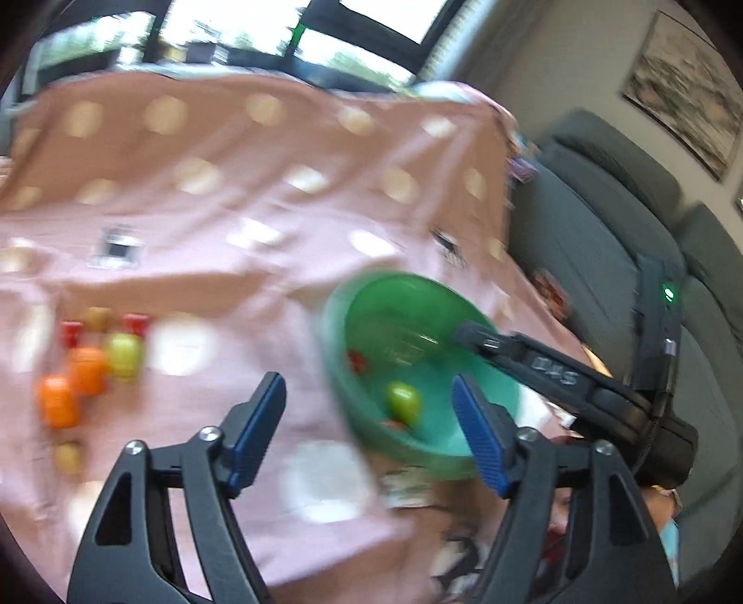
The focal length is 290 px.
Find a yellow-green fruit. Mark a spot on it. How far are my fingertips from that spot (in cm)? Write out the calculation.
Where the fingertips would meet: pixel (372, 378), depth ≈ 13.1 cm
Yellow-green fruit: pixel (403, 399), depth ≈ 25.4 cm
Ahead = object depth − fingertip depth = 25.4 − 13.1 = 12.3 cm
Right of the fingertips ≈ 2.9 cm
Down from the fingertips ≈ 5.4 cm
Distance = √(ahead² + right² + down²) = √(12.3² + 2.9² + 5.4²) = 13.7 cm
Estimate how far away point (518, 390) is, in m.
0.25
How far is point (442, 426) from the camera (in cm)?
27.4
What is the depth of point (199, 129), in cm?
36.1
